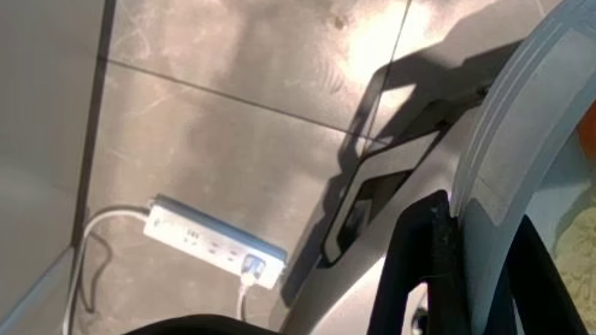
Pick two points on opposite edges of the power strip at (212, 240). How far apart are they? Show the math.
Actual size ≈ 21.0 cm
Endpoints: (150, 213), (282, 272)
Apparent size = √((282 - 150)² + (272 - 213)²) = 145 px
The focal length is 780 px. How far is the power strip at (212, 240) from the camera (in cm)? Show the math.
Distance = focal length × actual size / apparent size = 780 × 21.0 / 145 = 113.0 cm
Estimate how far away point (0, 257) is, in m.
0.844
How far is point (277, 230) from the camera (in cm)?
116.7
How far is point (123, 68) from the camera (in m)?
1.058
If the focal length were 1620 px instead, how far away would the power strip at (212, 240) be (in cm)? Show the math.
Distance = focal length × actual size / apparent size = 1620 × 21.0 / 145 = 234.6 cm
